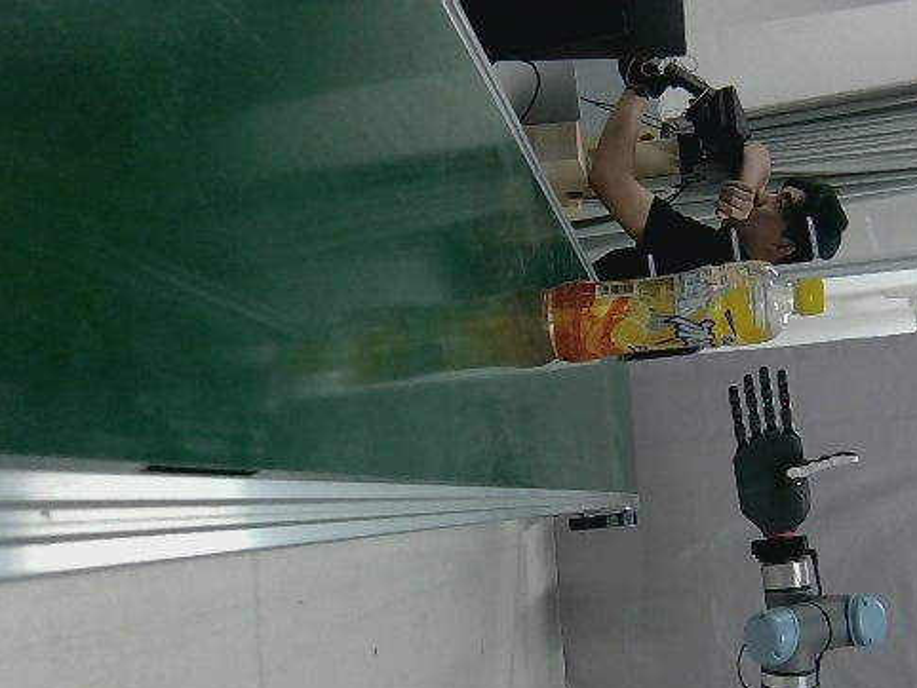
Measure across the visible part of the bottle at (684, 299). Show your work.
Actual size ≈ 6.5 cm
Edges: (682, 272), (690, 347)
Size in pixels = √((690 - 682)² + (347 - 272)²) = 75 px
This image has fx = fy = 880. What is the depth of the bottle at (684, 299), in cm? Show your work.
Depth = focal length × actual size / size in pixels = 880 × 6.5 / 75 = 76.3 cm
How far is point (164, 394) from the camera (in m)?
0.185
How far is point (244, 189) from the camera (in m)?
0.225
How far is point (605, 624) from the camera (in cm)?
174.8
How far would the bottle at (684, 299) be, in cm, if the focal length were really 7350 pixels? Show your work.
Depth = focal length × actual size / size in pixels = 7350 × 6.5 / 75 = 637.0 cm
